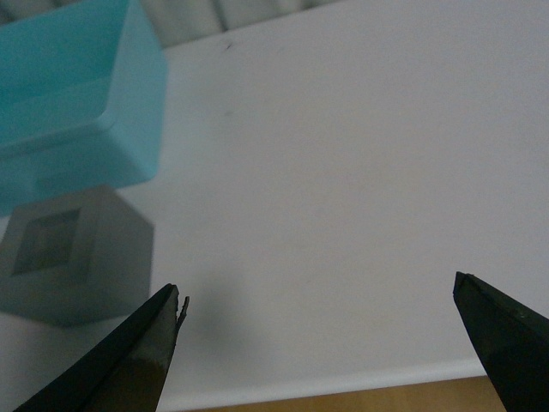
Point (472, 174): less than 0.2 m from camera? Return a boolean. False
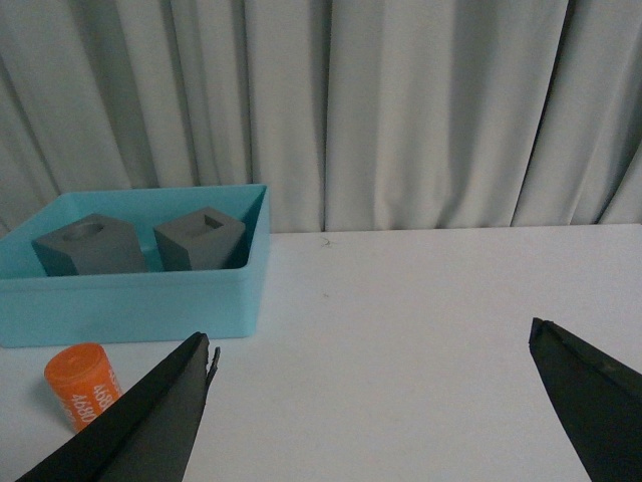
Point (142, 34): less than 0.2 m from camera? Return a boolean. False
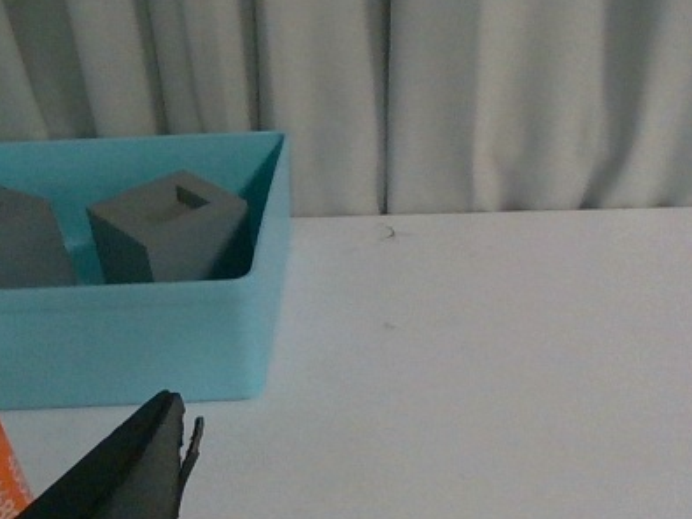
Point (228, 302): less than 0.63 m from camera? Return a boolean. True
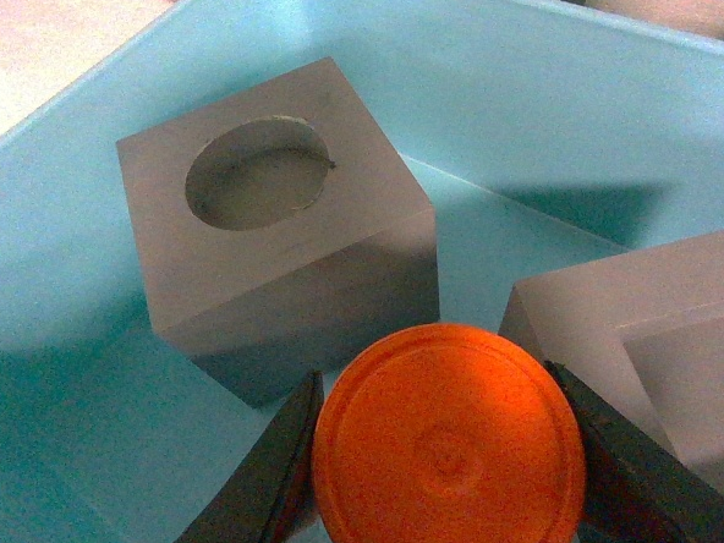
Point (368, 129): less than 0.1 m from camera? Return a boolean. False
